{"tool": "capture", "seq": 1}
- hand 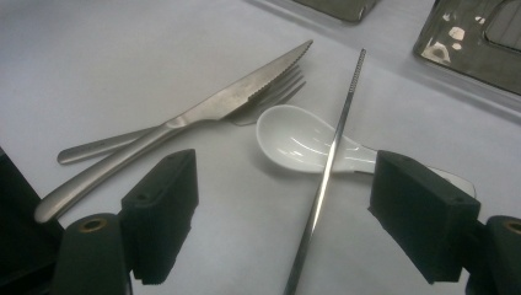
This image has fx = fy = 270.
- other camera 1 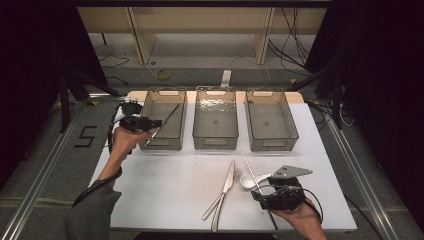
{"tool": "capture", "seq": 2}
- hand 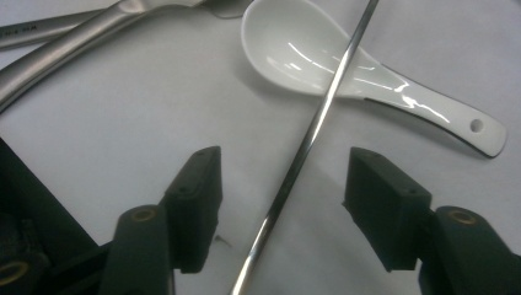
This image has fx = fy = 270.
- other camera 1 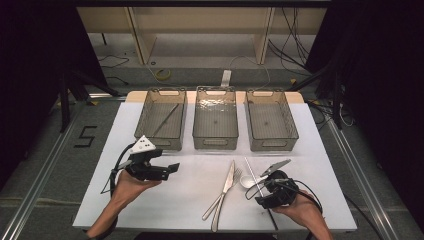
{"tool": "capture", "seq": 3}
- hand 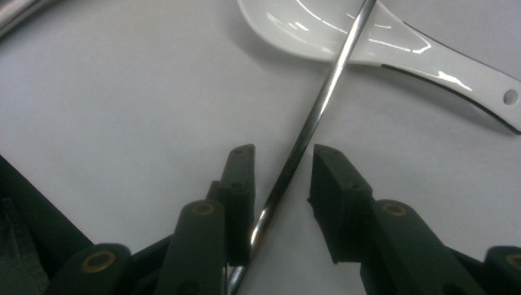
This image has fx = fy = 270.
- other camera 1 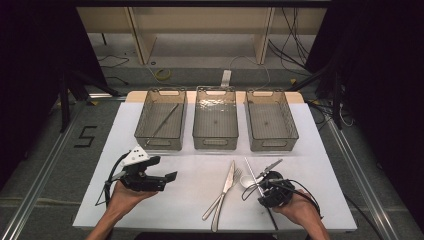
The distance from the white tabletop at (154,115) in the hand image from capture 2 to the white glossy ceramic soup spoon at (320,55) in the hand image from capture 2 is 9.0 centimetres.
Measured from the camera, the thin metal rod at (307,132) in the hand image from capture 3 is 11.7 centimetres away.
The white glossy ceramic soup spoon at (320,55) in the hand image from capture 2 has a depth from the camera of 12.8 centimetres.
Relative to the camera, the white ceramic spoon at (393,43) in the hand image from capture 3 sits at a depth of 10.4 centimetres.
